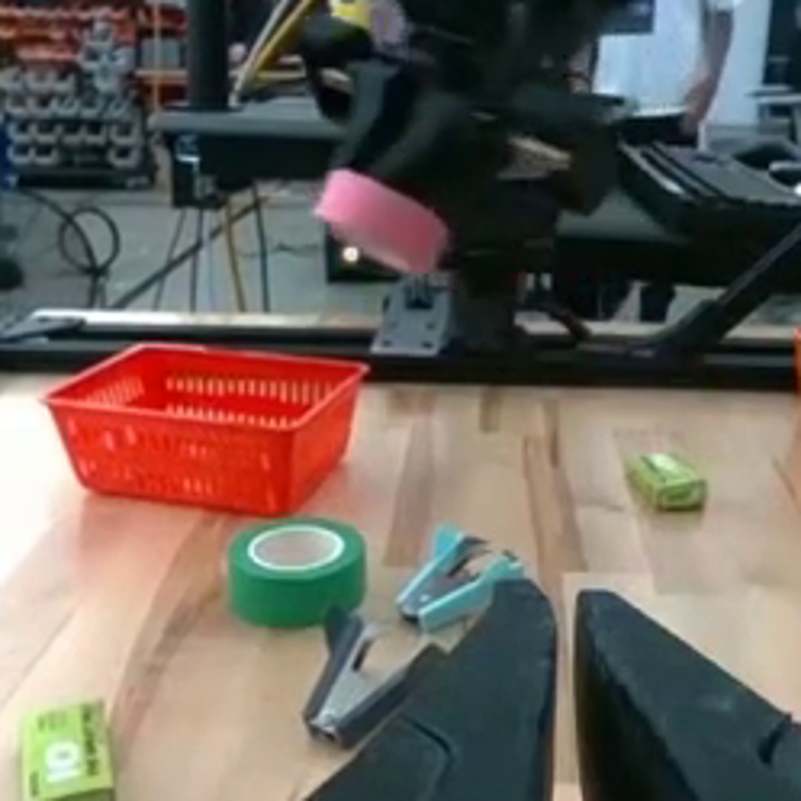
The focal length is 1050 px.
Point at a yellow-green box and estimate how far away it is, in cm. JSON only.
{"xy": [69, 767], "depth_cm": 34.1}
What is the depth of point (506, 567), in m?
0.478
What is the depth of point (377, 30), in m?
0.493
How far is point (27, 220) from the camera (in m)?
3.319
